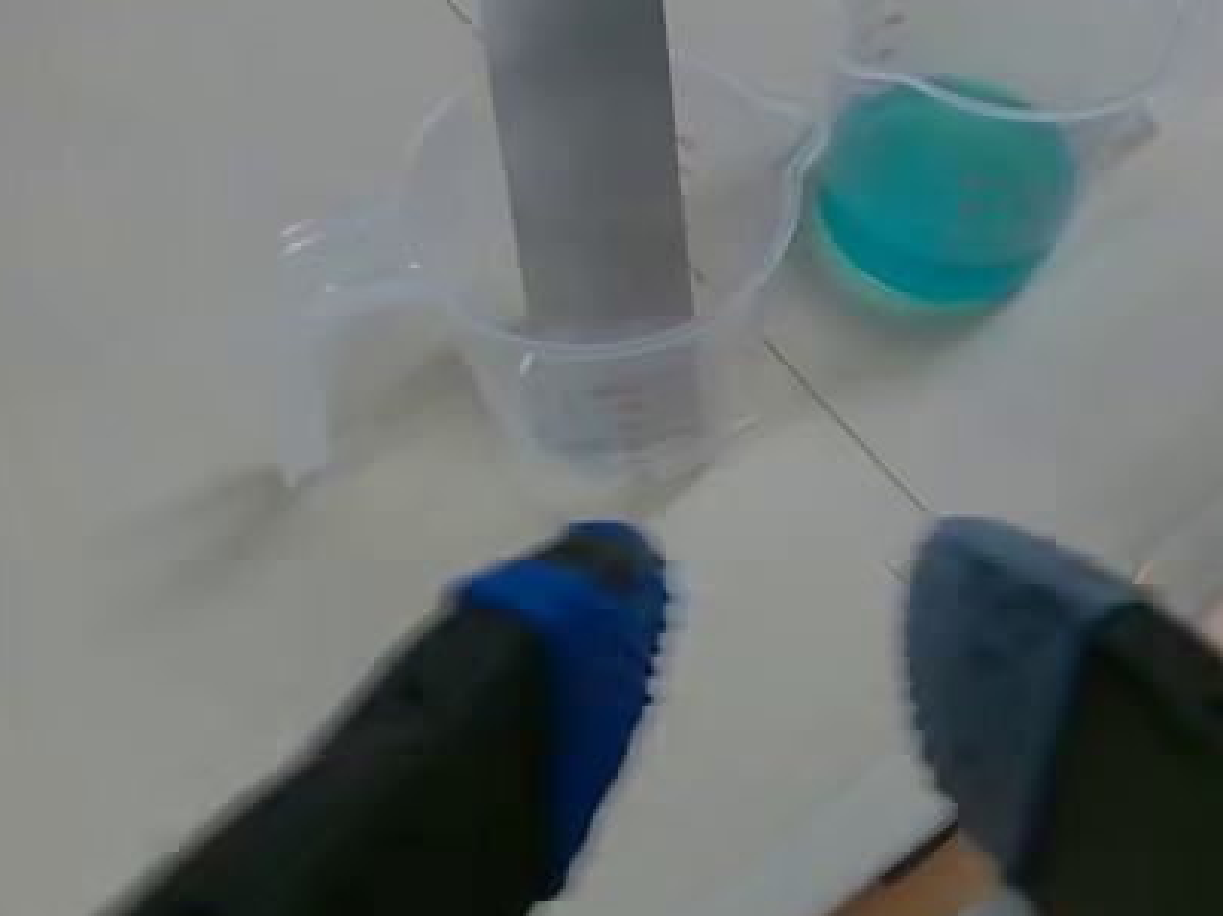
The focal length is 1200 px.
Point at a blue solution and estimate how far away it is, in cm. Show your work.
Position in the image: (941, 199)
Endpoints: (821, 170), (1056, 233)
Size in pixels = √((1056 - 821)² + (233 - 170)²) = 243 px
Real size ≈ 7.2 cm
Distance from the camera = focal length × real size / size in pixels = 1200 × 7.2 / 243 = 35.6 cm
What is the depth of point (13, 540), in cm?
31.9
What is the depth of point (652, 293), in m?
0.317
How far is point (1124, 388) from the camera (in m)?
0.356
